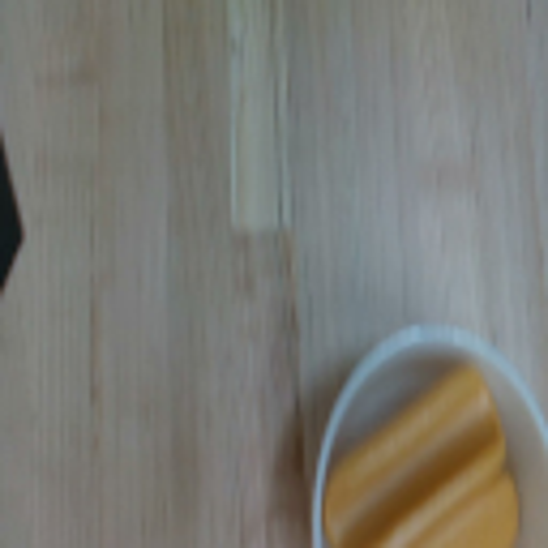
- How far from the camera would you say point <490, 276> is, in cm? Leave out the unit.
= 28.0
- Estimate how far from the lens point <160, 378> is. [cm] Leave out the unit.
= 27.0
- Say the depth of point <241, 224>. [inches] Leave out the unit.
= 11.0
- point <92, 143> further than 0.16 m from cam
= Yes
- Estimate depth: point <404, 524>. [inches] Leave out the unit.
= 9.0
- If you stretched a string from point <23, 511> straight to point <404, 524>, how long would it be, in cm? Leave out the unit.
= 18.2
